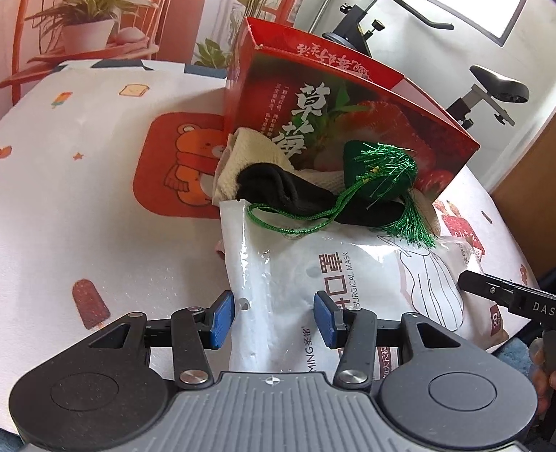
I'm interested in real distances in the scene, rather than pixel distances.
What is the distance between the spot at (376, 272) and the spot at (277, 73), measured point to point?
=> 17.2 cm
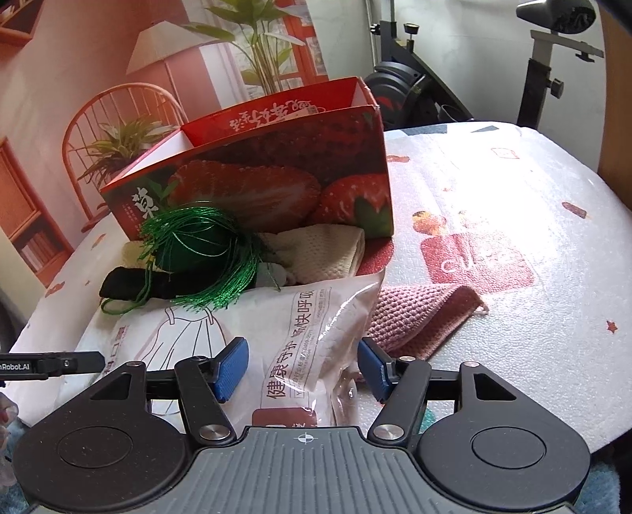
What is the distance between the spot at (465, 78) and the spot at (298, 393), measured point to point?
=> 130.2 cm
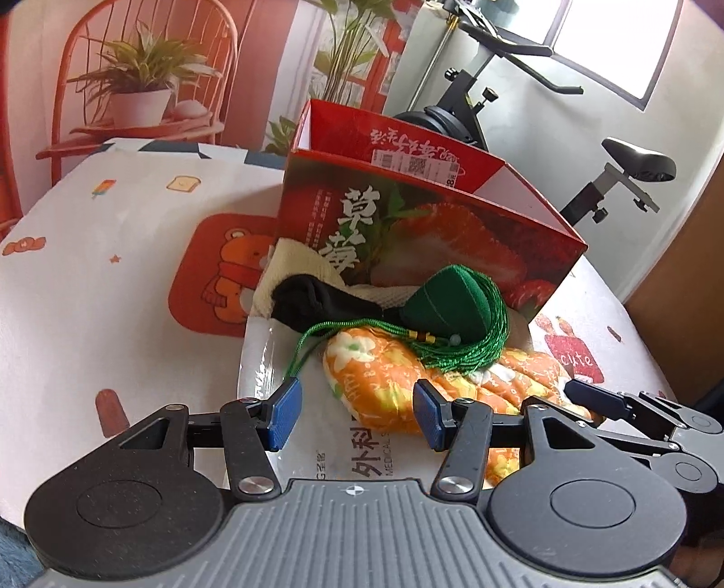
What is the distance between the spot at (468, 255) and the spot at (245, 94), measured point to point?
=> 70.5 cm
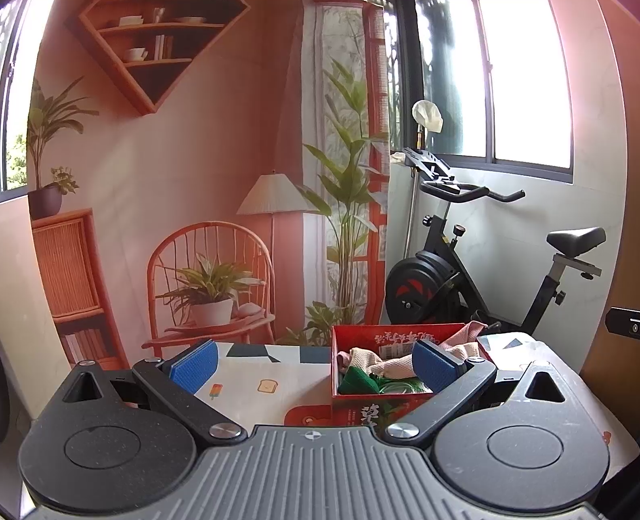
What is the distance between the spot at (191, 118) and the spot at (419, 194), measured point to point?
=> 132.6 cm
